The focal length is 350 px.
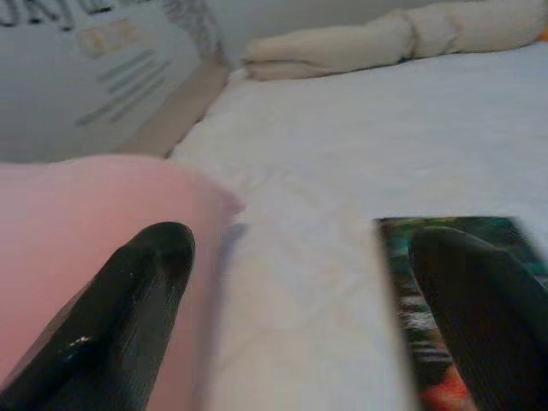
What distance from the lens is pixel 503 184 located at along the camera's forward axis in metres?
0.452

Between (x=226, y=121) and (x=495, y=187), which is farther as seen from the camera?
(x=226, y=121)

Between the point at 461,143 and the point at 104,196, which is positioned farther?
the point at 461,143

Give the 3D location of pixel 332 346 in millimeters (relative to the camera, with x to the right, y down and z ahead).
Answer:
(46, 115, 284)

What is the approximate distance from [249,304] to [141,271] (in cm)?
27.4

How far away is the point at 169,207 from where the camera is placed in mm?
271

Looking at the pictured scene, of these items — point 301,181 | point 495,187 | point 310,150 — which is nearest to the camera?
point 495,187

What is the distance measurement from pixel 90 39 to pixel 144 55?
0.567 feet

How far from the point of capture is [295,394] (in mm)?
255

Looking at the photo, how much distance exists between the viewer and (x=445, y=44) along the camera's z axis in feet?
3.305

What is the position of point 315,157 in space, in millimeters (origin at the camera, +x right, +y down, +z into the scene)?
(66, -80, 595)

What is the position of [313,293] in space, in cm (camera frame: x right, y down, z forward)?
(3.6, 8.5, 33.6)

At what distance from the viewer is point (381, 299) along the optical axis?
320 millimetres

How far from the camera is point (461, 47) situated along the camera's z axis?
3.291 feet

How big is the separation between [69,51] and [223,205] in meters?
0.374

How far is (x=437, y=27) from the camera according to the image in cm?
99.3

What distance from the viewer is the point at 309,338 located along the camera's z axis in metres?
0.293

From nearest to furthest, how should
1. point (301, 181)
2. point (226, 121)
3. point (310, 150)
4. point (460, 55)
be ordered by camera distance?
point (301, 181) < point (310, 150) < point (226, 121) < point (460, 55)

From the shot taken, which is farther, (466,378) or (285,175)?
(285,175)

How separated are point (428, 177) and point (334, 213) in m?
0.154

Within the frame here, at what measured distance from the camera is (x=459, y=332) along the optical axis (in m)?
0.078

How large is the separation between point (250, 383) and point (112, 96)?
0.531 meters

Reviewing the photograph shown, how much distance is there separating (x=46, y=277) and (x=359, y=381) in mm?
217
